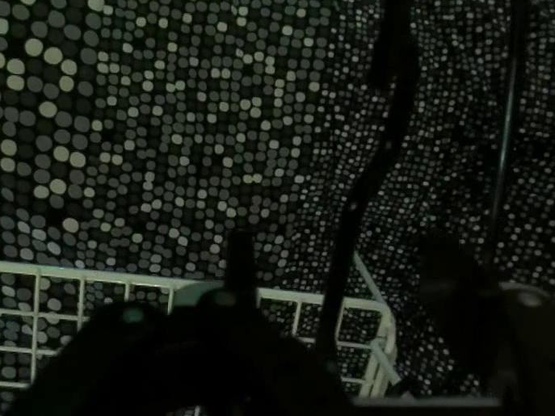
The photo places point (x=314, y=65) at a depth of 19.4 inches.
For point (x=440, y=408) versus point (x=216, y=160), closer to the camera is point (x=440, y=408).
Depth comparison of point (x=376, y=224) and point (x=64, y=198): the farther is point (x=376, y=224).
